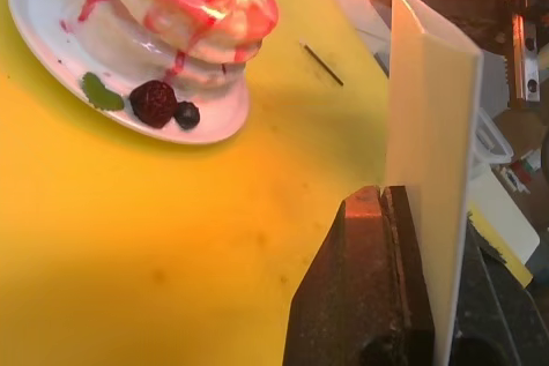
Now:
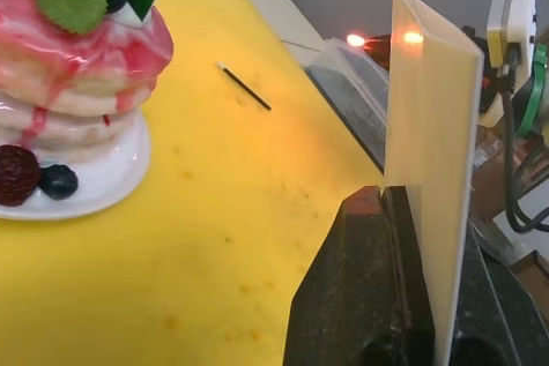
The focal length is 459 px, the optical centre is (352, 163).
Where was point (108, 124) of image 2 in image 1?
[225, 73]
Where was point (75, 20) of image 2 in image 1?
out of view
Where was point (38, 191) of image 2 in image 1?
[173, 119]
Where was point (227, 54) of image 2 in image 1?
[308, 35]
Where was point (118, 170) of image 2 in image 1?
[226, 114]
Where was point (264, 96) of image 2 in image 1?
[337, 73]
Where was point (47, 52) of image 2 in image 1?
[195, 7]
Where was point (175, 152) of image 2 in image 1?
[266, 109]
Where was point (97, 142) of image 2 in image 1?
[216, 87]
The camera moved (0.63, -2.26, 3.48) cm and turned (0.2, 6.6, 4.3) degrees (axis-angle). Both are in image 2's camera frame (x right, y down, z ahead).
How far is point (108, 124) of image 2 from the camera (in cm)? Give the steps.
Match in image 1: (225, 73)
Lens distortion: small
Corrected for the turn = (225, 73) rotated by (-0.2, -6.6, -4.3) degrees = (159, 83)
Shift in x = 159 - 108 = 51 px
Pixels from centre = 159 - 352 = -193 px
Depth = (focal length * move right - pixels from centre * move ahead) / shift = (459 * 0.63 - (-193) * 3.48) / 51 = (289.17 - (-671.64)) / 51 = 960.81 / 51 = 18.8 cm
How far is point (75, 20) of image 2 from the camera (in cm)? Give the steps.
Match in image 1: out of view, so can't triangulate
Depth by eye: about 14.5 cm
